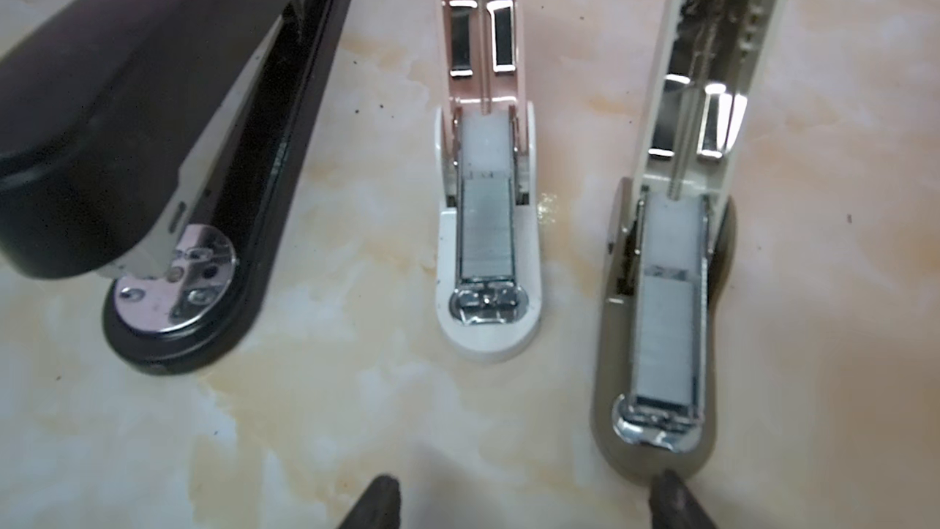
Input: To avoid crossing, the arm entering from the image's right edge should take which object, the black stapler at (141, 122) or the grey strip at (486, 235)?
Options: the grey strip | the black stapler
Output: the grey strip
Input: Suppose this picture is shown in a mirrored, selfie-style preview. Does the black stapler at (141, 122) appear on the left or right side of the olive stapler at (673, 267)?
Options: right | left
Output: right
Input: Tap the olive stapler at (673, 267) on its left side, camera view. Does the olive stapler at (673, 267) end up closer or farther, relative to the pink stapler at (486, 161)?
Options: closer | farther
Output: farther
